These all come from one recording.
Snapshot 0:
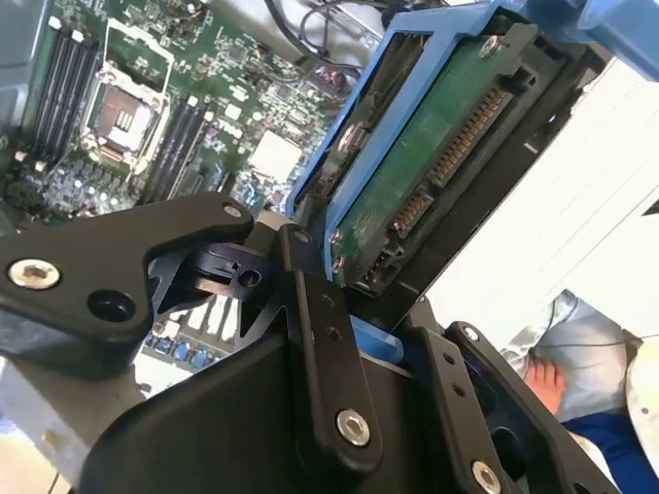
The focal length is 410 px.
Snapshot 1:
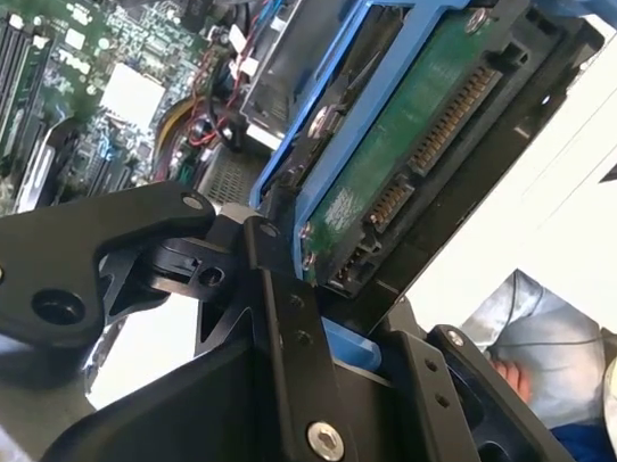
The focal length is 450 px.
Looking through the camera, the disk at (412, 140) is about 10.2 centimetres away.
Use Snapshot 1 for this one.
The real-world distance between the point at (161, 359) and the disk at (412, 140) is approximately 32.4 centimetres.
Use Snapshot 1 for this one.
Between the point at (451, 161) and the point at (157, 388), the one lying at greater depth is the point at (451, 161).
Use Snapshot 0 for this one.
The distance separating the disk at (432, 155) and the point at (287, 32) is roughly 38.1 centimetres.
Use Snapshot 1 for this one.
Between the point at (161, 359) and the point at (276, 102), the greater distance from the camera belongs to the point at (161, 359).
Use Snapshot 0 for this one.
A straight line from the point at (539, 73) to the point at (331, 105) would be 38.0 centimetres long.
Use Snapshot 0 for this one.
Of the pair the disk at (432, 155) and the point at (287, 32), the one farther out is the point at (287, 32).
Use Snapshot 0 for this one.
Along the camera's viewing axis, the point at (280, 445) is 6.5 centimetres out.
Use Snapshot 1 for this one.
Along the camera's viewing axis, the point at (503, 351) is 90.8 centimetres out.
